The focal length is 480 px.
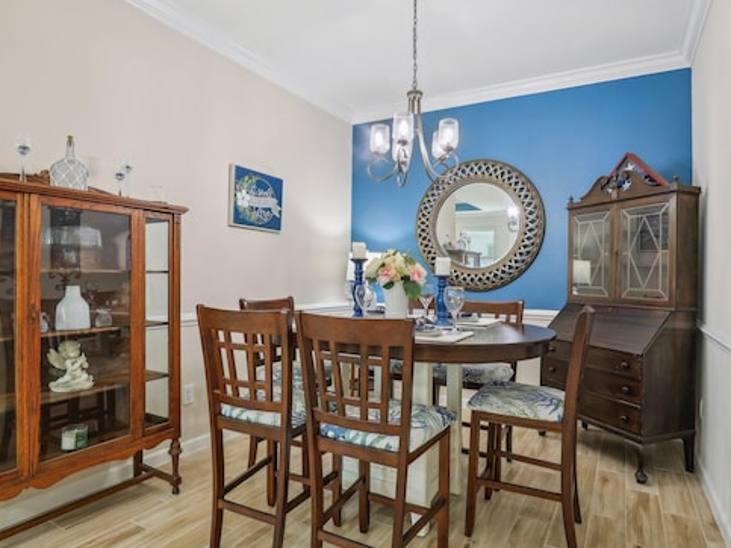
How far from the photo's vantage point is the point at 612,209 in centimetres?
299

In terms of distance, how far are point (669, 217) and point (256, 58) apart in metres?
2.87

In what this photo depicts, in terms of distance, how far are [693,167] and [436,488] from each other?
8.79 ft

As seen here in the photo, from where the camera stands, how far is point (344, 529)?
2087mm

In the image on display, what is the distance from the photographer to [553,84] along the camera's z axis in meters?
3.67

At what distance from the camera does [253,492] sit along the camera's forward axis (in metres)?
2.45

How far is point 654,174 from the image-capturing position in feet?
9.45

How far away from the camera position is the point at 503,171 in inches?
153

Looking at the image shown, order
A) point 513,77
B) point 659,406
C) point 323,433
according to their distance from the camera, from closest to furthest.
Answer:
point 323,433 < point 659,406 < point 513,77

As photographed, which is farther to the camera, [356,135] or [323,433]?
[356,135]

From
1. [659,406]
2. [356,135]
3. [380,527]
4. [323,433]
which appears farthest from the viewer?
[356,135]

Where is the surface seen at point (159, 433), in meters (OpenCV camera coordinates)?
(-1.02, 0.79, 2.38)

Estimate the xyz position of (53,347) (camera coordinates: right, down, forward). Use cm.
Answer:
(-129, 31, 201)

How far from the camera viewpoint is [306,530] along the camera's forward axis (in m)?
2.08

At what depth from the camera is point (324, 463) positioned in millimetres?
2768

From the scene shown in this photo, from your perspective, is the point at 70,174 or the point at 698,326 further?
the point at 698,326

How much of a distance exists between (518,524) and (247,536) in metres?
1.19

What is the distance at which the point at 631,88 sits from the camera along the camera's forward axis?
3400 millimetres

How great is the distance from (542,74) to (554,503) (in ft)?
9.84

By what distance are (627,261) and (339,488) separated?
217 centimetres

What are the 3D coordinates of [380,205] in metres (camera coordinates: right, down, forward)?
(0.15, -0.65, 4.46)

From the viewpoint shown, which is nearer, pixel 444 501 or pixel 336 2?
pixel 444 501

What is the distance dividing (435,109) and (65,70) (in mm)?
2797
